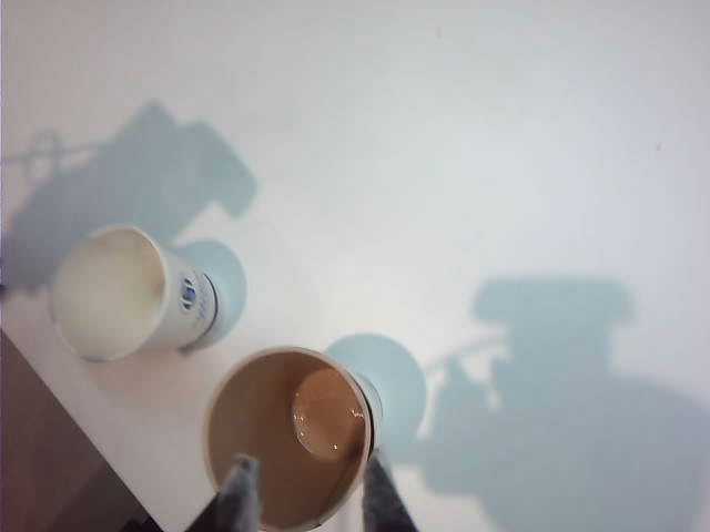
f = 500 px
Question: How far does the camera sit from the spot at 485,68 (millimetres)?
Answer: The depth is 344 mm.

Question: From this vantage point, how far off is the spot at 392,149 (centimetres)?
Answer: About 34.9 cm.

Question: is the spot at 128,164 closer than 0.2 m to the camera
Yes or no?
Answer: no

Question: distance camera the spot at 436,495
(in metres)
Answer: Estimated at 0.305 m.

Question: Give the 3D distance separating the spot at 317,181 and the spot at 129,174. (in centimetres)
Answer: They're about 15.1 cm apart.

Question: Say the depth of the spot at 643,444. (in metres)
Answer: 0.289 m.

